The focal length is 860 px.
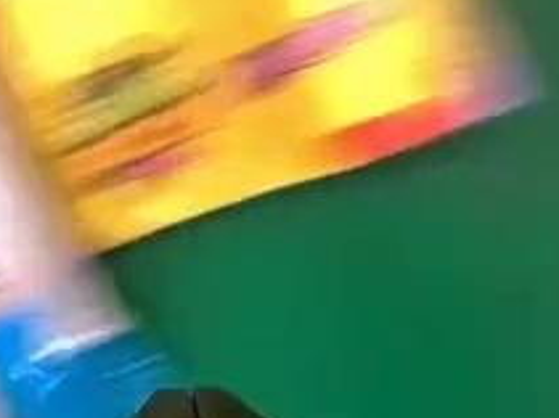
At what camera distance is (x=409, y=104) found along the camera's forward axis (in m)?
0.134

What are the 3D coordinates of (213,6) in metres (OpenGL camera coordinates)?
(-0.011, 0.031, -0.134)

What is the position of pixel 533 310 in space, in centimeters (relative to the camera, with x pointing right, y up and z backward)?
(3.7, -1.5, -13.5)

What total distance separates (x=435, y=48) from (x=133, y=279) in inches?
2.28

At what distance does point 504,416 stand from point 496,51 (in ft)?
0.178

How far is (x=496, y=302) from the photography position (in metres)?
0.135

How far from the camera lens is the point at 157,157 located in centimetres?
13.7

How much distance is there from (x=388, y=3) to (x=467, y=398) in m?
0.060

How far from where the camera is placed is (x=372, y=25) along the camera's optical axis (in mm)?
133

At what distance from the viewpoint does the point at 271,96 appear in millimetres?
135

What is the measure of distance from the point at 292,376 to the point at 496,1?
64 millimetres

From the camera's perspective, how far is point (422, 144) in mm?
137

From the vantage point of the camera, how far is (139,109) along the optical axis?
13.7 cm

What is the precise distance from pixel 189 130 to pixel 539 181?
0.052m

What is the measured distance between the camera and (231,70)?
135mm

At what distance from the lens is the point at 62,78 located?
0.138 metres

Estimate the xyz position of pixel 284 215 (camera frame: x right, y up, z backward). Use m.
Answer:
(0.000, -0.001, -0.139)
